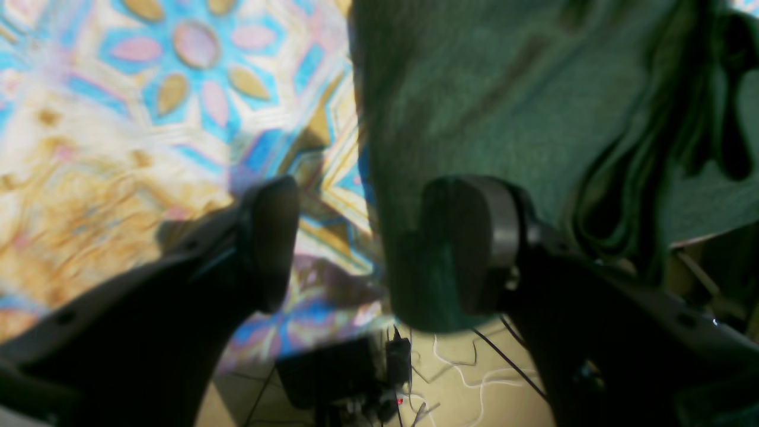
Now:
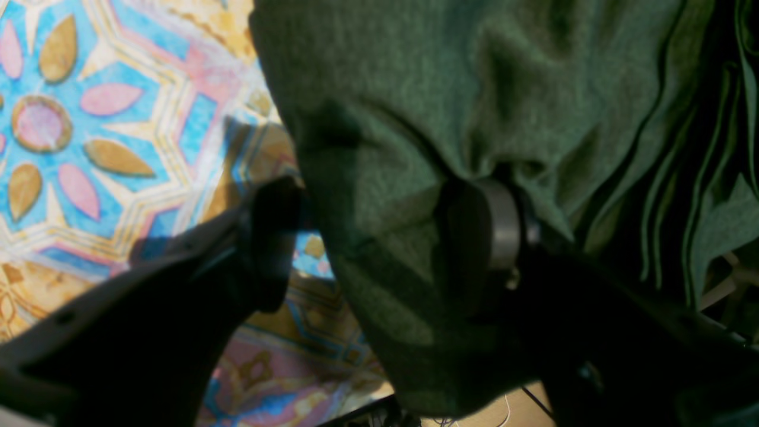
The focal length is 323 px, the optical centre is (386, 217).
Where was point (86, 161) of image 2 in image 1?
[226, 80]
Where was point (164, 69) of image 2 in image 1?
[294, 20]
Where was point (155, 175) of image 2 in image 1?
[270, 100]
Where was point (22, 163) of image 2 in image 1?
[175, 71]
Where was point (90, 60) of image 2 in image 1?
[245, 3]
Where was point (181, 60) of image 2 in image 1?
[307, 15]
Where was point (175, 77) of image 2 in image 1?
[300, 27]
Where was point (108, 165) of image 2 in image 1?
[240, 87]
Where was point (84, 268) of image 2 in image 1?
[204, 166]
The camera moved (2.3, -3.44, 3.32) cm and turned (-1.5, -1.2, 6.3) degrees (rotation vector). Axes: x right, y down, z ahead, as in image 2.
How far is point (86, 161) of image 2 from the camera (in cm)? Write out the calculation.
In image 1: (226, 80)
Lens distortion: small
Without the rotation = (226, 80) rotated by (1.5, 1.2, -6.3) degrees = (218, 90)
Parallax in x = 218 - 86 = 132 px
Pixels from centre = 218 - 386 = -168 px
Depth = (focal length * move right - pixels from centre * move ahead) / parallax = (323 * 2.3 - (-168) * 3.32) / 132 = (742.9 - (-557.76)) / 132 = 1300.66 / 132 = 9.9 cm
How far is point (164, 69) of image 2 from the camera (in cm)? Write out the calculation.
In image 1: (294, 20)
Lens distortion: small
Without the rotation = (294, 20) rotated by (1.5, 1.2, -6.3) degrees = (278, 21)
Parallax in x = 278 - 164 = 114 px
Pixels from centre = 278 - 386 = -108 px
Depth = (focal length * move right - pixels from centre * move ahead) / parallax = (323 * 2.3 - (-108) * 3.32) / 114 = (742.9 - (-358.56)) / 114 = 1101.46 / 114 = 9.7 cm
